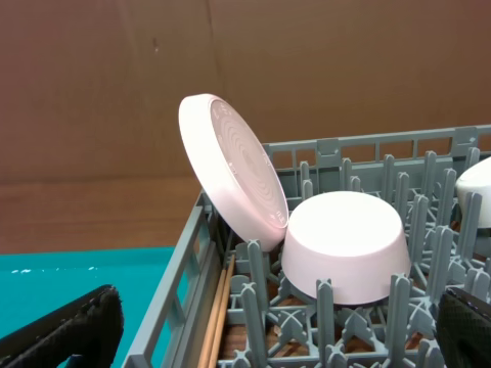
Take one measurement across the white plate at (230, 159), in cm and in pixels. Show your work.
Real span ≈ 16.2 cm
Edges: (194, 96), (275, 245)
Span in pixels = √((275 - 194)² + (245 - 96)²) = 170 px
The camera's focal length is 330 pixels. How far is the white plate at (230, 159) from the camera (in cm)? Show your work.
Depth = focal length · real span / span in pixels = 330 · 16.2 / 170 = 31.4 cm
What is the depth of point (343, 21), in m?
0.528
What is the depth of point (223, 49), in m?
0.560
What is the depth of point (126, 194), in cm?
60.4
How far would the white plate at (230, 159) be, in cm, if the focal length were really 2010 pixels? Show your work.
Depth = focal length · real span / span in pixels = 2010 · 16.2 / 170 = 191.5 cm
